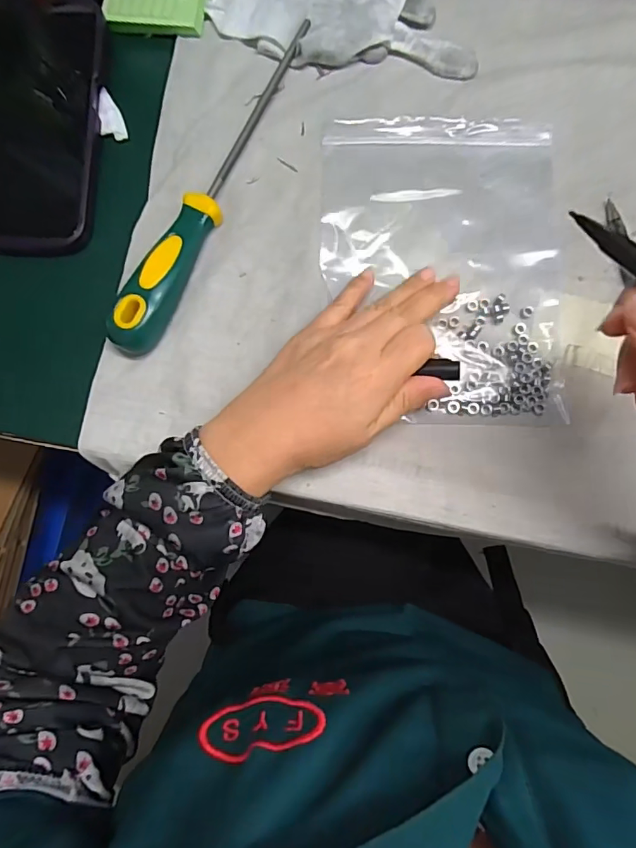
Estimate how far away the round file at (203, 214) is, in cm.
30.0
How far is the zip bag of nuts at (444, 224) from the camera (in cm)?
29.9
